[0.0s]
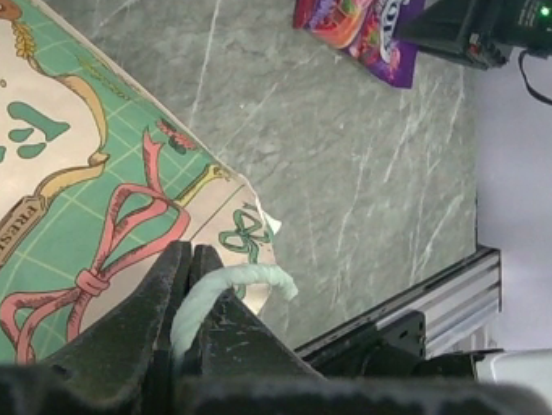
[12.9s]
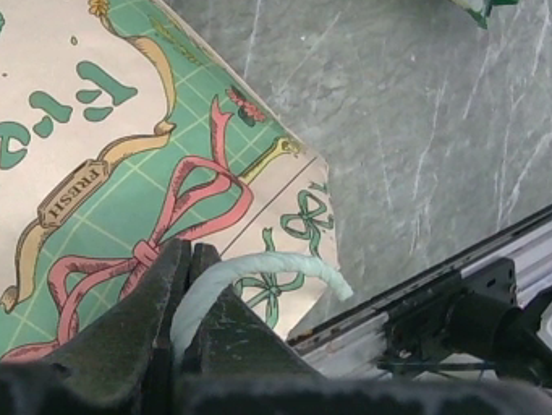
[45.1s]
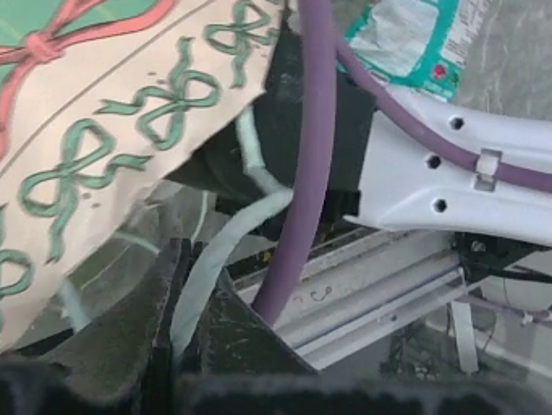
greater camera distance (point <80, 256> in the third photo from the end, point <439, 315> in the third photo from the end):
point <439, 315> in the third photo from the end
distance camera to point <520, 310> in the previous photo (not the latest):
0.63 metres
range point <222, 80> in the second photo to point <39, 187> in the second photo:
0.07 metres
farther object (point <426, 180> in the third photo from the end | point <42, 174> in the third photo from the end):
point <426, 180> in the third photo from the end
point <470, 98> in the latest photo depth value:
0.56 metres
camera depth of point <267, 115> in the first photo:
0.57 metres
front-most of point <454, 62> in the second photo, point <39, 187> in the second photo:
point <39, 187> in the second photo
